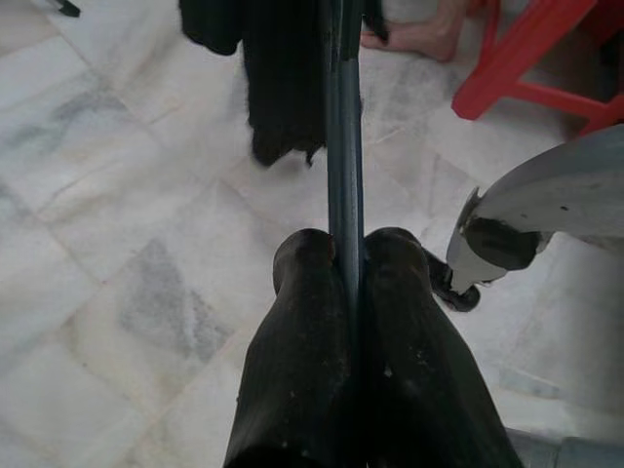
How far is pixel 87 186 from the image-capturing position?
0.772m

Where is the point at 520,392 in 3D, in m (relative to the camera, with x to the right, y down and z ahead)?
(0.413, 0.311, 0.785)

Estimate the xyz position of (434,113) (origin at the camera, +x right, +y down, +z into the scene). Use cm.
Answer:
(27.5, -28.6, 89.9)

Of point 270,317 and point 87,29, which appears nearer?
point 270,317

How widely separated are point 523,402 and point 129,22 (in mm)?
1173

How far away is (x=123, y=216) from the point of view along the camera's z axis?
76.6 centimetres

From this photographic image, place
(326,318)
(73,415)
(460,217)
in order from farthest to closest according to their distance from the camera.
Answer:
(73,415) > (460,217) > (326,318)

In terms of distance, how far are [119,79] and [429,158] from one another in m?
0.700

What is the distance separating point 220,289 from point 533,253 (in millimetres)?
549

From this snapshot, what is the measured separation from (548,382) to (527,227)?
1.919 feet

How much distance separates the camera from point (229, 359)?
731 millimetres

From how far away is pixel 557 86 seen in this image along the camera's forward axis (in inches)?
37.95

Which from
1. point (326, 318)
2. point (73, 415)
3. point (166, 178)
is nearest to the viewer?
point (326, 318)

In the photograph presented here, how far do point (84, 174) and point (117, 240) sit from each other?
0.157m

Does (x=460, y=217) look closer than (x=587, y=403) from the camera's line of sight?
Yes

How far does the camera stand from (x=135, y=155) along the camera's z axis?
799 mm

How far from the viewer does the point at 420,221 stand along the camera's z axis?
832 mm

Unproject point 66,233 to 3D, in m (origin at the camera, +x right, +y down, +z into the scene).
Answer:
(-0.478, -0.008, 0.746)

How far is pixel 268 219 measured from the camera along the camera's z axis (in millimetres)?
803

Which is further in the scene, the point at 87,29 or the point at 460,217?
the point at 87,29

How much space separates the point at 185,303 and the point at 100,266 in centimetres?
17.6

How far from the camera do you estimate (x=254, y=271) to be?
2.542 feet

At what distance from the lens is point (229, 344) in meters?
0.737
